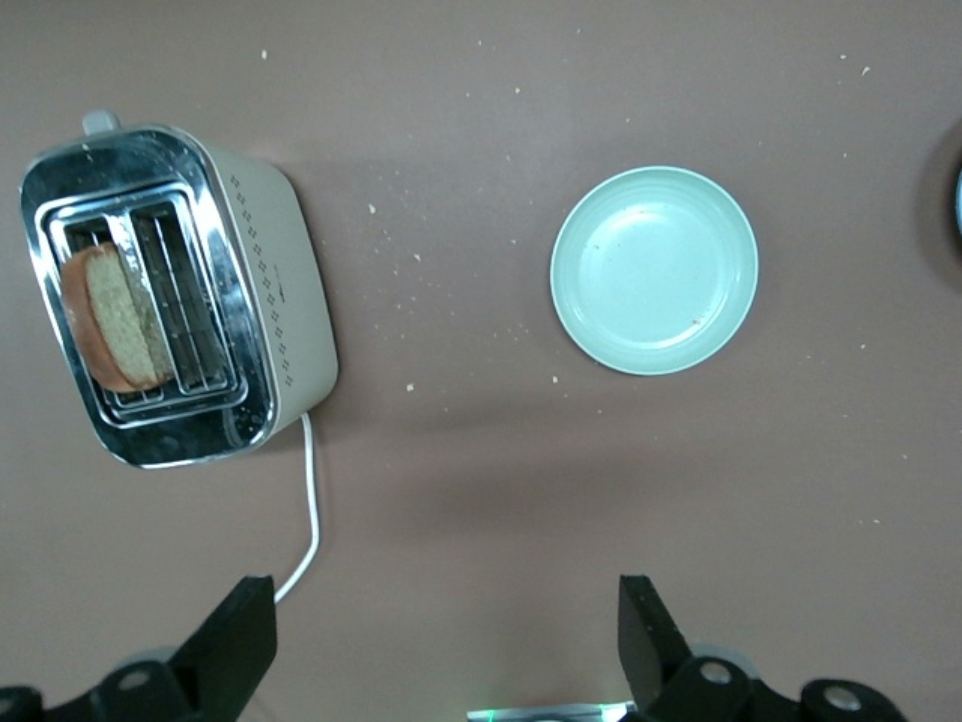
Moving sideways, through which edge could the toaster leave the frame only after the longer trip: left or right? Right.
After mirroring the image top-to-bottom, on which side of the gripper, left or right, would the toaster sit? Left.
